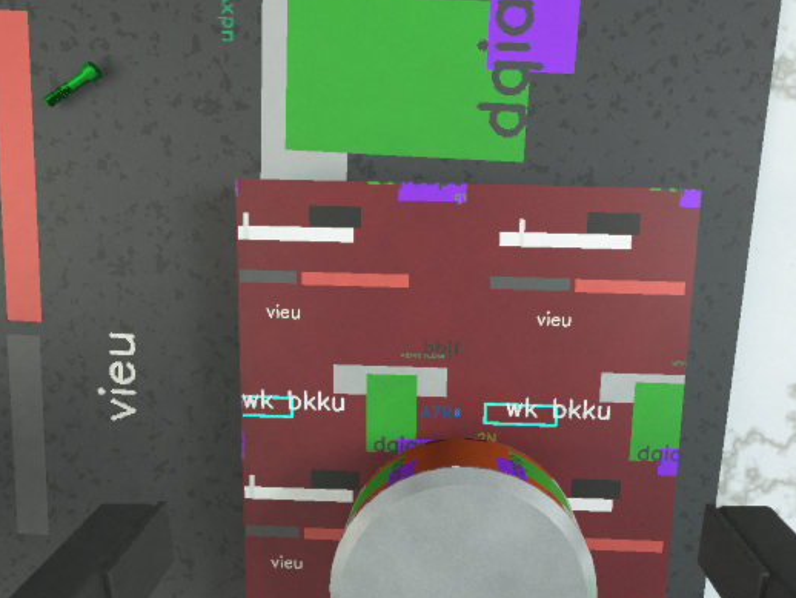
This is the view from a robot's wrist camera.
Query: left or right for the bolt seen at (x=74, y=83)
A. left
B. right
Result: A
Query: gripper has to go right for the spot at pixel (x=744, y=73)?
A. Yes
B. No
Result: A
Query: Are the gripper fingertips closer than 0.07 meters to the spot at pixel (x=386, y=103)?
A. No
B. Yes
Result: A
